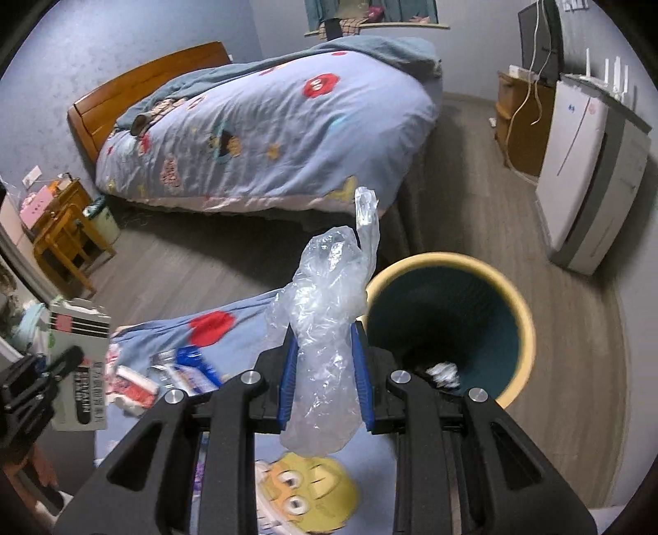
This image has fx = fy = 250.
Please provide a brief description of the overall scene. The photo shows a bedroom in which a black two-jawed gripper holds a transparent plastic bag near a round bin with a yellow rim. A surface covered with a blue patterned cloth and several packaged items lies in the foreground. A bed with patterned bedding, a small wooden stool and a white cabinet-like unit stand farther back on the wood-look floor.
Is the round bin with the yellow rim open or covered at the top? Open at the top
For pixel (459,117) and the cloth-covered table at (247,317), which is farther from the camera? Pixel (459,117)
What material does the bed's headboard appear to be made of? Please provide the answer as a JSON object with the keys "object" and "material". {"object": "headboard", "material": "wood"}
